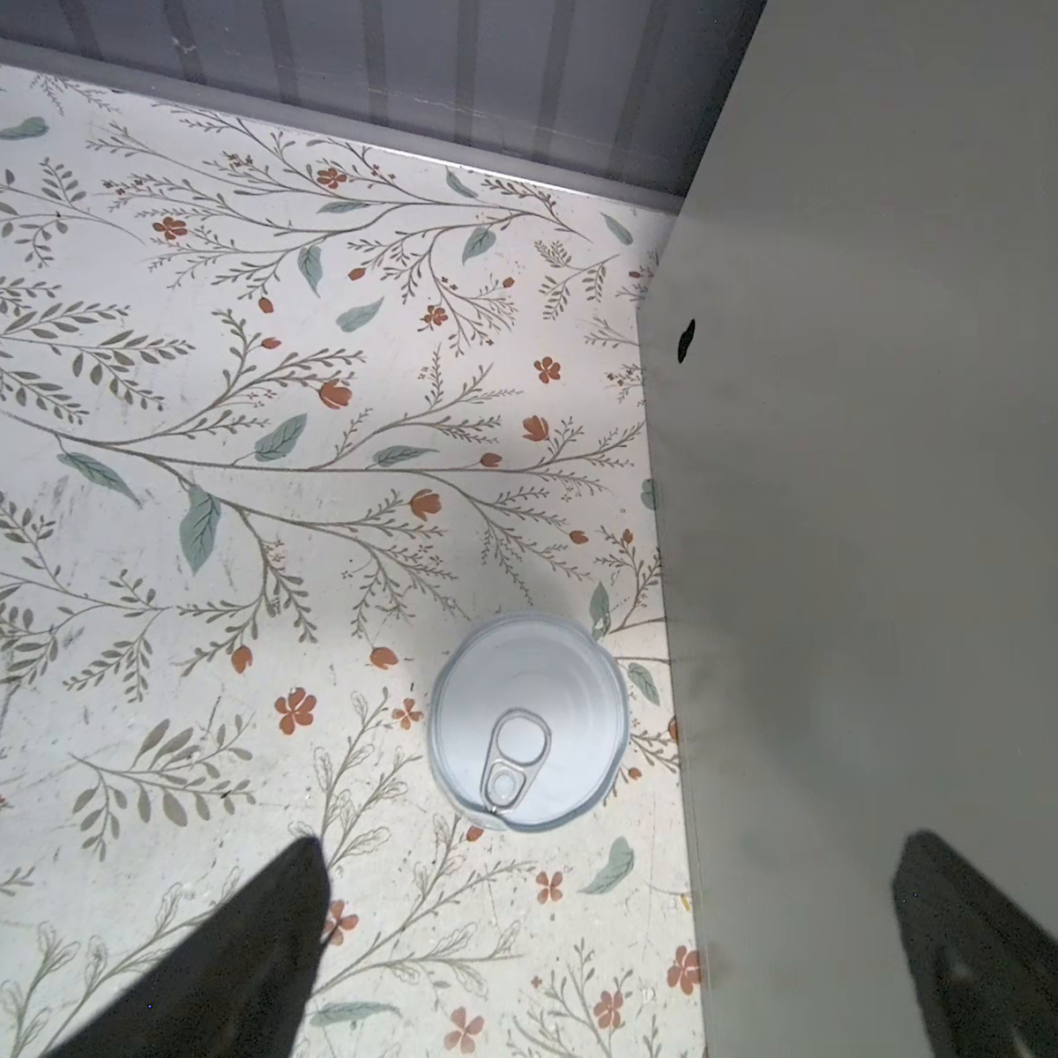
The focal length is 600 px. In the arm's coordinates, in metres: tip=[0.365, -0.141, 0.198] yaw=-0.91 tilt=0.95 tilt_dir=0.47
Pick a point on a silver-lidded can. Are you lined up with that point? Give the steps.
Silver-lidded can: pixel (526, 721)
Going straight down, the gripper lands at: (497, 856)
Gap right in the picture ≈ 0.003 m
Gap up in the picture ≈ 0.042 m
Picture right, in the arm's axes = (cos(yaw), sin(yaw)) = (cos(-0.91), sin(-0.91)) = (0.614, -0.790)
Picture up, in the arm's axes = (-sin(yaw), cos(yaw)) = (0.790, 0.614)
Move = gap right × picture right + gap up × picture up = 0.003 × (0.614, -0.790) + 0.042 × (0.790, 0.614) = (0.035, 0.023) m
Goal = tip + move = (0.365, -0.141) + (0.035, 0.023) = (0.400, -0.118) m
Length of the move = √(0.035² + 0.023²) = 0.042 m
Lined up (within 0.02 m)? 0.042 ≥ 0.02, so no
